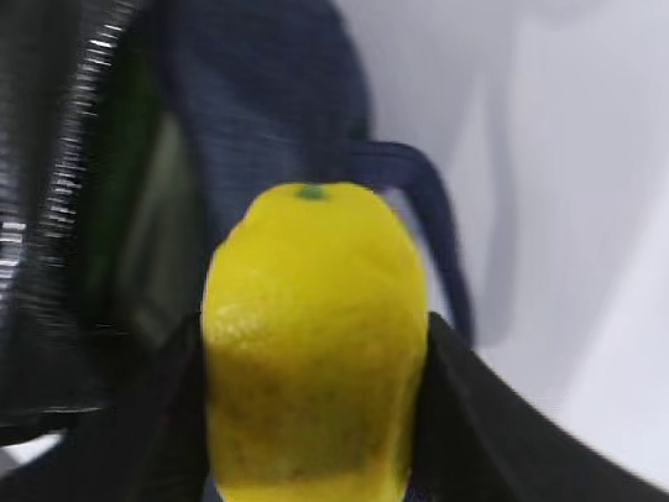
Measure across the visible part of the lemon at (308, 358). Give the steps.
Real size ≈ 3.6 cm
Edges: (205, 358), (424, 358)
Apparent size = 424 - 205 = 219 px
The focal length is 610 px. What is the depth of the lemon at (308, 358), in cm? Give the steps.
Distance from the camera = focal length * real size / apparent size = 610 * 3.6 / 219 = 10.0 cm
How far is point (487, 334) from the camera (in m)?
0.279
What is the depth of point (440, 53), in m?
0.283
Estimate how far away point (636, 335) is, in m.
0.249
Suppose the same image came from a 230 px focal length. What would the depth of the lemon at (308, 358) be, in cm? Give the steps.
Distance from the camera = focal length * real size / apparent size = 230 * 3.6 / 219 = 3.8 cm
